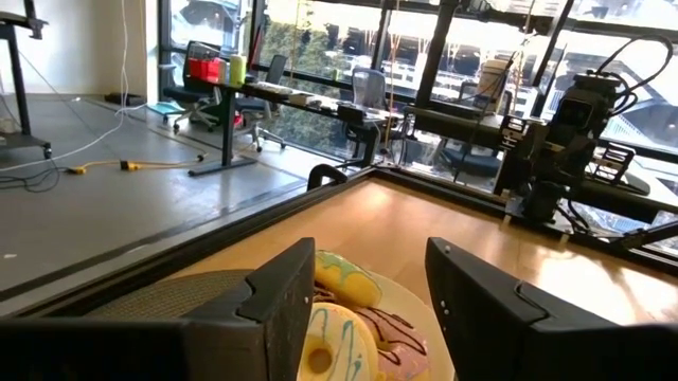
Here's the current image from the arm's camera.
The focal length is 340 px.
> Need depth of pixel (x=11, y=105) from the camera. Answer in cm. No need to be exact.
313 centimeters
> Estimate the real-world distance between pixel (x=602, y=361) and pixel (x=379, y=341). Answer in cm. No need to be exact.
27 centimeters
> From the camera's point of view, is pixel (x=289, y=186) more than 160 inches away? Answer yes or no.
no
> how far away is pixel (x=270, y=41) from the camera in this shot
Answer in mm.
3828 millimeters
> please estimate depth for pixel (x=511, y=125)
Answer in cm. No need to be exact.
58 centimeters
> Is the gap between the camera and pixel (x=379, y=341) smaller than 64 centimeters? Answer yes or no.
yes
